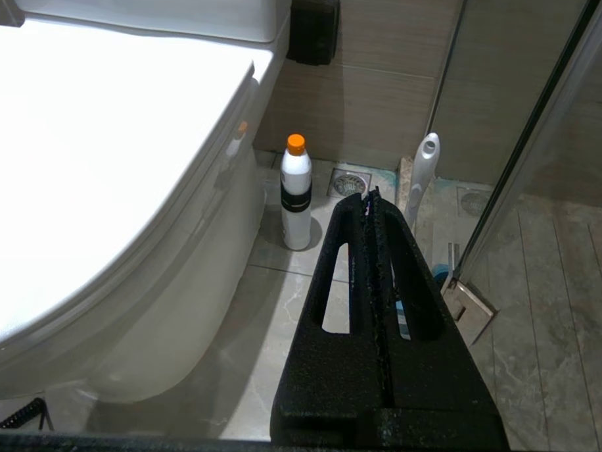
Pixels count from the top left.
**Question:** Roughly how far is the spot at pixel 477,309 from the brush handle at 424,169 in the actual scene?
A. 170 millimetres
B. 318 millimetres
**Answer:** A

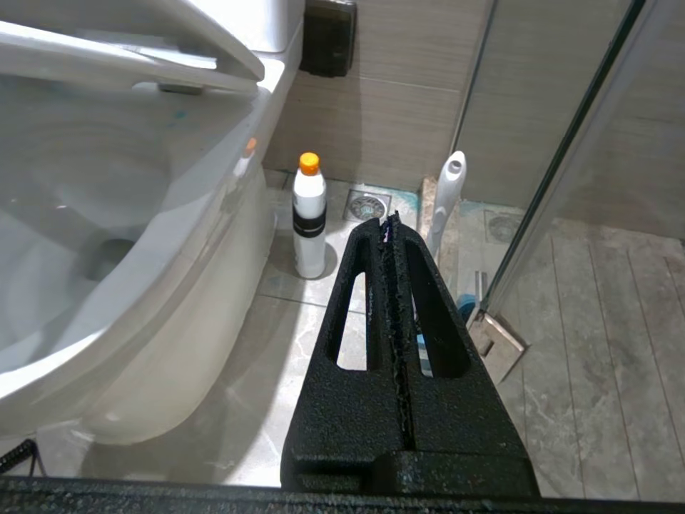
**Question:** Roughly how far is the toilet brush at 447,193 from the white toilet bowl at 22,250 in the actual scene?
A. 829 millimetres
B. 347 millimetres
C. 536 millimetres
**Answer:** C

